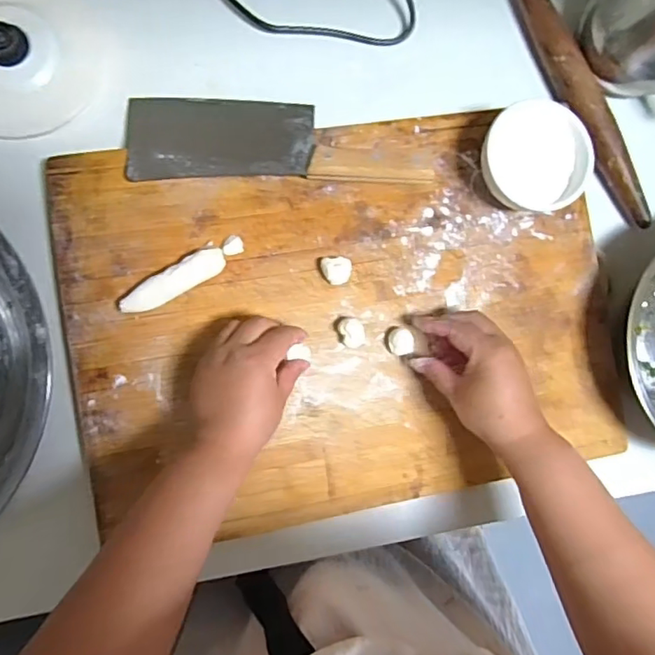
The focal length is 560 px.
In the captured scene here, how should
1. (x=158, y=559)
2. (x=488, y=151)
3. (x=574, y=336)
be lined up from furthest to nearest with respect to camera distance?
(x=574, y=336)
(x=488, y=151)
(x=158, y=559)

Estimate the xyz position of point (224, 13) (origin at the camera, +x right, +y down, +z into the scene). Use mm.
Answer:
(-97, -296, 525)

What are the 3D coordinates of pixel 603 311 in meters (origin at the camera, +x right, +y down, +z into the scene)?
(0.274, -0.016, 0.551)

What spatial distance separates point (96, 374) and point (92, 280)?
0.266ft

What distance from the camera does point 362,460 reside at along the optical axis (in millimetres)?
508

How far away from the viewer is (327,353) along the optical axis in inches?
19.90

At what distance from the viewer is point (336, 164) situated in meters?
0.491

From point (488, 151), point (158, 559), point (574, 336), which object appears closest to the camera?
point (158, 559)

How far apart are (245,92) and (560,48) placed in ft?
1.012

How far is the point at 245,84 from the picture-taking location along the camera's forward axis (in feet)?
1.774

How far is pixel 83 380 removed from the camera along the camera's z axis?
0.476 metres

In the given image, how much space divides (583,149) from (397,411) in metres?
0.290

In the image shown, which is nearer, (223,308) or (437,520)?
(223,308)

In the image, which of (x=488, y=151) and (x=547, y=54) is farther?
(x=547, y=54)

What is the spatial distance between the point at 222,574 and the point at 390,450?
0.204 metres

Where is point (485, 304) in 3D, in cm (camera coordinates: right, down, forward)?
(15.1, -2.2, 53.0)

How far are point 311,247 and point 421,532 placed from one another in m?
0.302

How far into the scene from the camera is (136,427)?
1.567 feet

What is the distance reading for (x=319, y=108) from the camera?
1.817 ft

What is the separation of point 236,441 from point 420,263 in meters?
0.240

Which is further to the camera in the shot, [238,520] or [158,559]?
[238,520]

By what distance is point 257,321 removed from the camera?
17.78 inches

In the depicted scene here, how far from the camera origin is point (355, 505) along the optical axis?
1.665 ft
